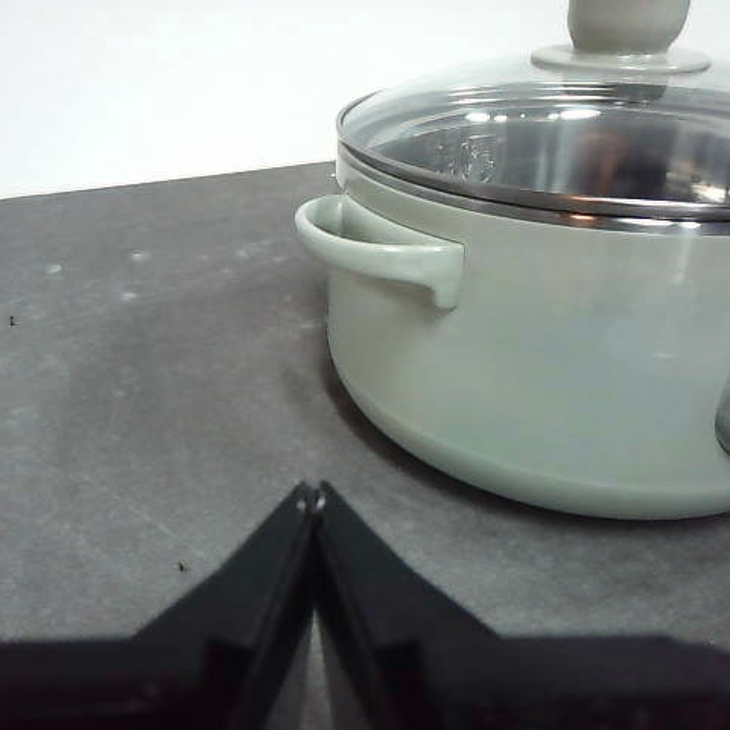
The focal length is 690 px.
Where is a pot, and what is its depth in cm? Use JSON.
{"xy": [552, 236], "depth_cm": 22.1}
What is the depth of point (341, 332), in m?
0.322
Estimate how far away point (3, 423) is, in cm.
36.2
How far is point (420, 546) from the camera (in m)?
0.282
